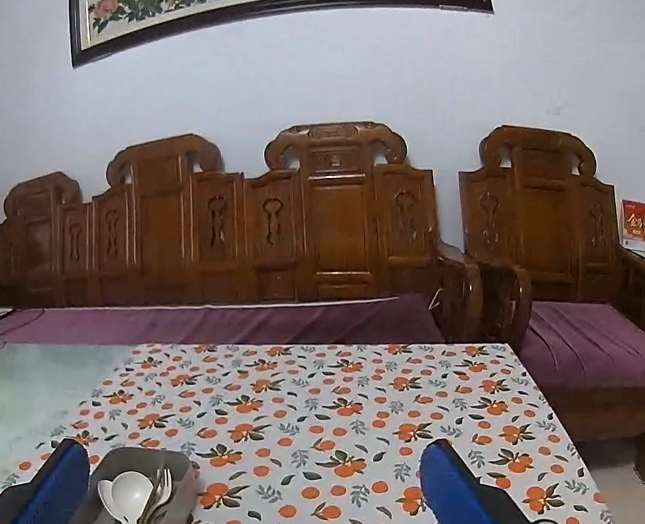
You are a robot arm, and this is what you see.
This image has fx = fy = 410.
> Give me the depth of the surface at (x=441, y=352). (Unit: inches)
It's 31.9 in away.
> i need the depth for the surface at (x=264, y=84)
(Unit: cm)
About 150.0 cm from the camera.
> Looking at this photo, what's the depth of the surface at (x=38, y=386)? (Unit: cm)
I'd say 69.1 cm.
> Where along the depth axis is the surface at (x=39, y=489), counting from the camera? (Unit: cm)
7.0 cm or so.
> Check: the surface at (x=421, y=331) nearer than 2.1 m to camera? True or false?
true
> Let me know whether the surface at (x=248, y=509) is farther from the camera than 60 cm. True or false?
false
